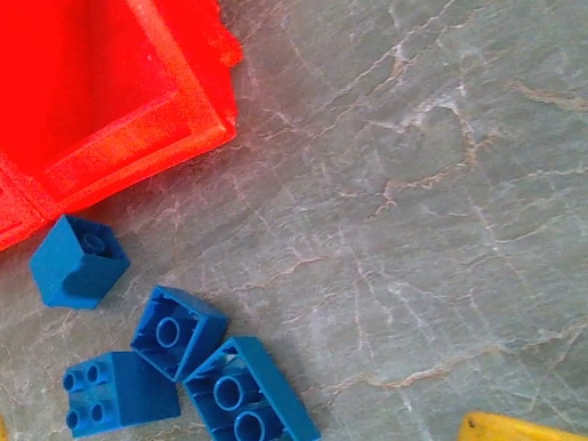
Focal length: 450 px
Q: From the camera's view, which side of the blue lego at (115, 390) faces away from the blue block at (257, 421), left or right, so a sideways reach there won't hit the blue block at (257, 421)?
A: left
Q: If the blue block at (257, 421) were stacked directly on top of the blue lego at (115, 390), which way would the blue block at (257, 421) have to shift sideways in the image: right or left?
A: left
